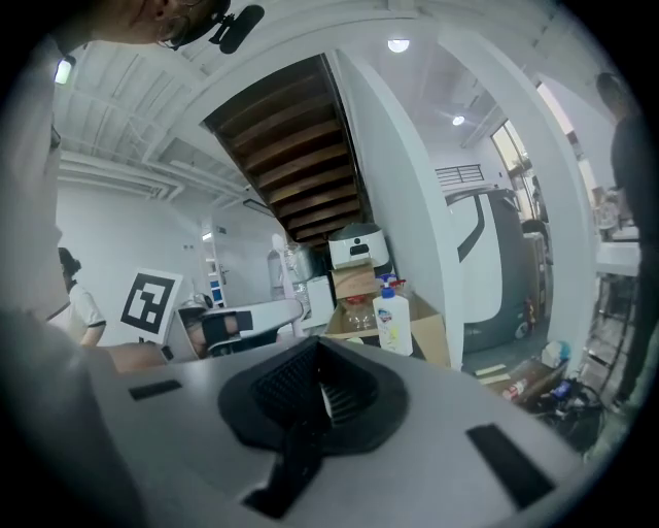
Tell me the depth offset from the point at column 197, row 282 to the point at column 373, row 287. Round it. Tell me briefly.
-89 cm.
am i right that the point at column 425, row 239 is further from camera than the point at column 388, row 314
yes
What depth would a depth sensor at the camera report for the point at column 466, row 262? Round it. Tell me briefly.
74 cm or so.
